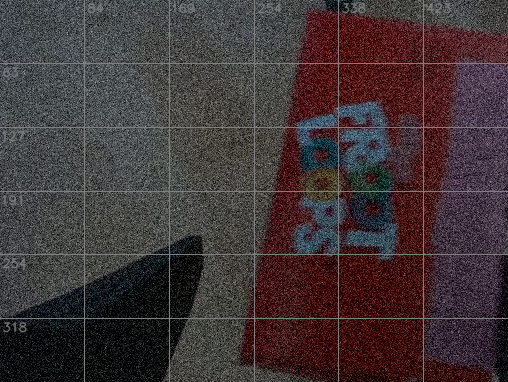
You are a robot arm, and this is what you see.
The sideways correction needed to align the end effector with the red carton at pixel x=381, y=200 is 0.2 inches to the right.
